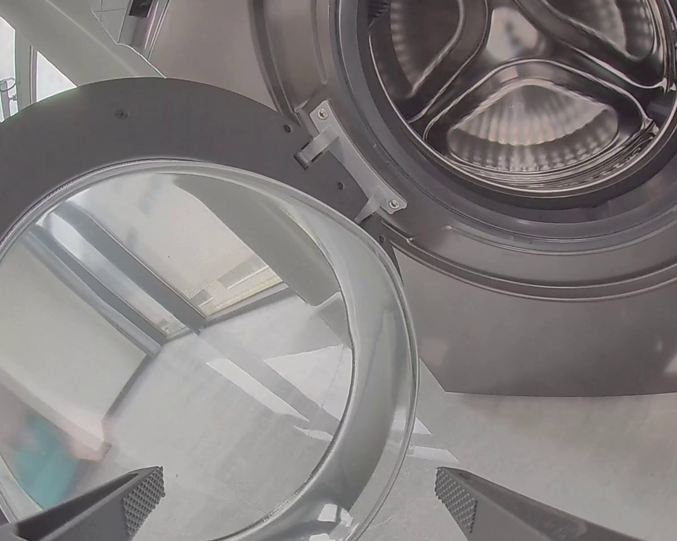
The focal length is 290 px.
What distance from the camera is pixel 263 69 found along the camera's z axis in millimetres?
246

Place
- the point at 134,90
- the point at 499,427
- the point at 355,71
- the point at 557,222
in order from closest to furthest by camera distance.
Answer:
the point at 134,90, the point at 355,71, the point at 557,222, the point at 499,427

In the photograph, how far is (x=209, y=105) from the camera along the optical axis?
201mm

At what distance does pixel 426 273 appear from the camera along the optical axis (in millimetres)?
347

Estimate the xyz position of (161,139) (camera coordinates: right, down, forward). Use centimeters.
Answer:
(-11.4, -9.3, 17.0)

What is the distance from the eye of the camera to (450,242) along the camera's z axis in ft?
1.022

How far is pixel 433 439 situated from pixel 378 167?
481 mm

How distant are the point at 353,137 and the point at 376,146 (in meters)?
0.026

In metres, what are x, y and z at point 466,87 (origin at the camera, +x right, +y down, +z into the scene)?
(0.212, -0.303, 0.438)

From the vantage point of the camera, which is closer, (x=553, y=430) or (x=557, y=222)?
(x=557, y=222)

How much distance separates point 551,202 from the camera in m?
0.277

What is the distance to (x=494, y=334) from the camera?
1.193 feet

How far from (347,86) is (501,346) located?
359mm

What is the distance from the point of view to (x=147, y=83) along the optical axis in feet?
0.563

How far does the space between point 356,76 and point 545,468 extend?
0.542m

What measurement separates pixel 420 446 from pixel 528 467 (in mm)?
202

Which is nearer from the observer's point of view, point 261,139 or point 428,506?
point 261,139

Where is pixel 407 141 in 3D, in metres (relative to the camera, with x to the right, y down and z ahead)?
(0.067, -0.124, 0.276)

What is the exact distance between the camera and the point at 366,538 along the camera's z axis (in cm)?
39.0

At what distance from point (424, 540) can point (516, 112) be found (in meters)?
0.702

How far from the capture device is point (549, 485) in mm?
308

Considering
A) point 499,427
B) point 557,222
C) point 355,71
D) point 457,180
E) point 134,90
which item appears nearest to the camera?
point 134,90
